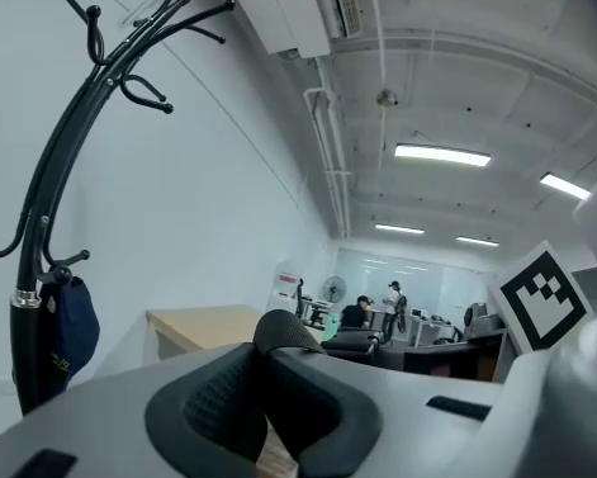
The point at x=134, y=336 sits 76 cm from the camera.
The range from the camera to the point at x=270, y=180 is 211 cm.
Taking depth into account, the point at x=270, y=180 and the point at x=170, y=88 are 138 cm apart.
As far as I can tell, the point at x=170, y=88 is 81 cm from the camera.
Seen from the camera, the point at x=184, y=254 lies at a depth of 110 cm.
Depth comparison of the point at x=226, y=152 and the point at x=207, y=122: the farther is the point at x=226, y=152.
